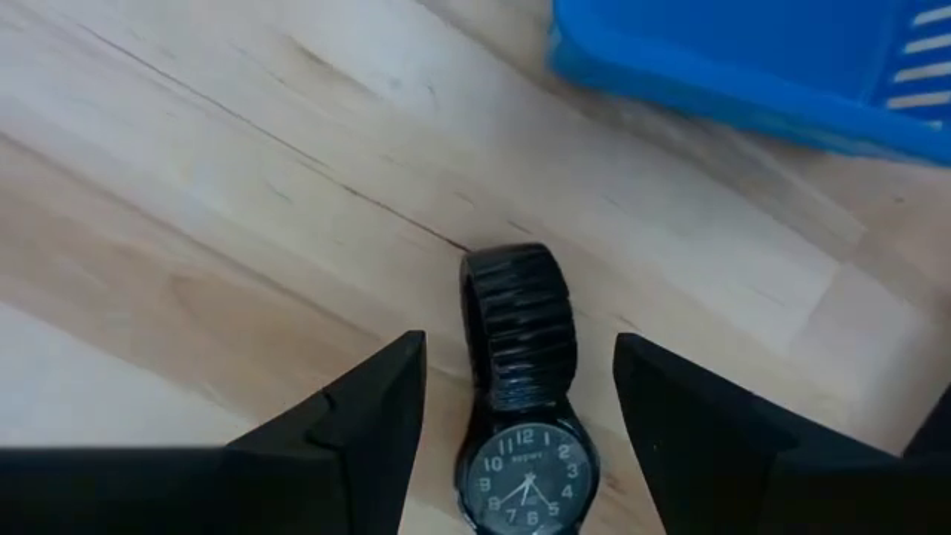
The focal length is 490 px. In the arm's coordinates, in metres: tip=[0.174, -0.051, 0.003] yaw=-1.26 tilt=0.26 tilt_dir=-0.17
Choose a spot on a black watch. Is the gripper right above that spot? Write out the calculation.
Black watch: at (513, 393)
Going straight down, the gripper lands at: (525, 353)
Error right in the picture ~ -0.003 m
Error up in the picture ~ -0.009 m
Picture right, in the arm's axes = (cos(yaw), sin(yaw)) = (cos(-1.26), sin(-1.26)) = (0.306, -0.952)
Picture up, in the arm's axes = (-sin(yaw), cos(yaw)) = (0.952, 0.306)
Move = error right * picture right + error up * picture up = -0.003 * (0.306, -0.952) + (-0.009) * (0.952, 0.306) = (-0.009, 0.000) m
Goal = tip + move = (0.174, -0.051) + (-0.009, 0.000) = (0.165, -0.051) m
Length of the move = sqrt((-0.009)**2 + 0.000**2) = 0.009 m
Lined up (within 0.02 m)? 0.009 < 0.02, so yes
